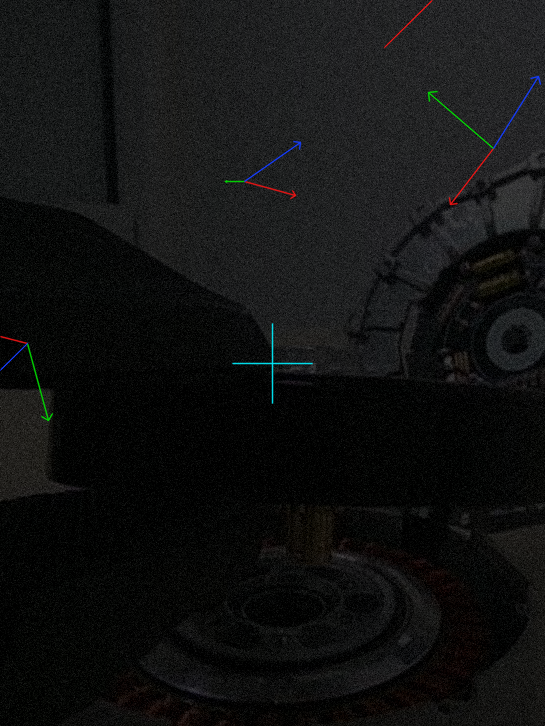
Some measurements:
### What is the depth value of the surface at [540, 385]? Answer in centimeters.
17.8

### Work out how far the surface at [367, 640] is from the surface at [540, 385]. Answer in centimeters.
7.6

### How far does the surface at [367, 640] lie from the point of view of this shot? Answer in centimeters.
13.6

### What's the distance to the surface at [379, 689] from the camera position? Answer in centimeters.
12.1

